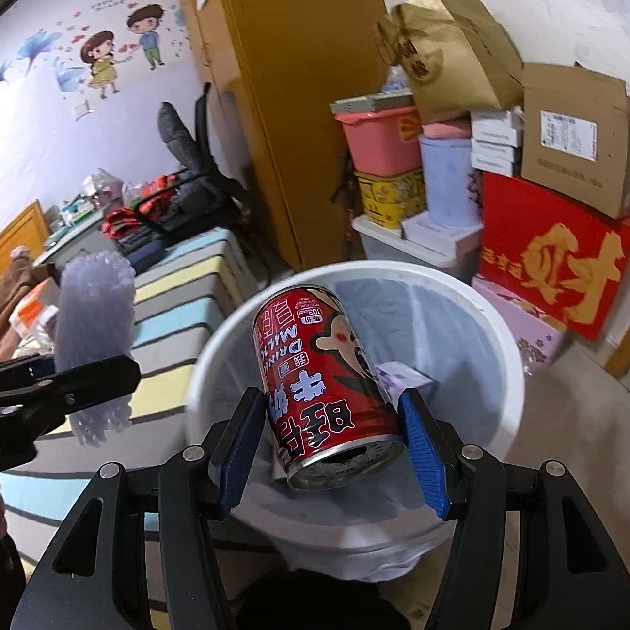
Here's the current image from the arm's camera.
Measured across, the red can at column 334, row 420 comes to 4.4 cm.
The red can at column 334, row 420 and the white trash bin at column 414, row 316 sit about 20.0 cm from each other.
